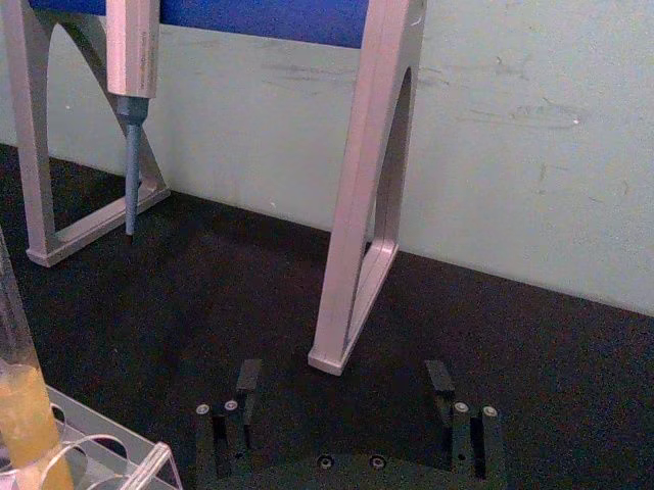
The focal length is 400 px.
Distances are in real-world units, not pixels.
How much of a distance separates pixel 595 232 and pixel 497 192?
0.289ft

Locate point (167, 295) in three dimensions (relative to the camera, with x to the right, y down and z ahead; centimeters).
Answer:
(-13.3, 4.3, 33.9)

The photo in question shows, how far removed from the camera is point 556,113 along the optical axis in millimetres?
309

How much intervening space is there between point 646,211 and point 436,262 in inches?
6.83

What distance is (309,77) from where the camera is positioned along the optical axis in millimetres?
365

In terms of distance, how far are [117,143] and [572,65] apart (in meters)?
0.483

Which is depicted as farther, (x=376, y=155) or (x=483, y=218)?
(x=483, y=218)

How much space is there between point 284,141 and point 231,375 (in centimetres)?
23.5

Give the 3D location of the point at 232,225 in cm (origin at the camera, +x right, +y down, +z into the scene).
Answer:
(-10.0, -2.2, 43.5)

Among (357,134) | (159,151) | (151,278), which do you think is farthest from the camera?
(159,151)

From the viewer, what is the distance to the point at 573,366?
303 mm

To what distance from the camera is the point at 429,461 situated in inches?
9.39

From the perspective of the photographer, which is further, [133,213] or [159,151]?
[159,151]

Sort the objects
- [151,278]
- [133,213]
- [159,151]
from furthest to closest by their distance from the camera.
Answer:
[159,151]
[151,278]
[133,213]

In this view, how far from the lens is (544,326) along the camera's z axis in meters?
0.336

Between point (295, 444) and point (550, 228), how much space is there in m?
0.280

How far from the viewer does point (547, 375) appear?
29.5 centimetres

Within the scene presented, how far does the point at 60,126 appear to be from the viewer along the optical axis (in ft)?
1.693

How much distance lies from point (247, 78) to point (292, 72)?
0.159ft

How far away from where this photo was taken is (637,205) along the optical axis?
1.056ft

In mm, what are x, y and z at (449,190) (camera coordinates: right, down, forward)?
(114, -51, 369)

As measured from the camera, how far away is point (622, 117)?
0.970 feet

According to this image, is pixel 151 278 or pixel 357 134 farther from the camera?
pixel 151 278
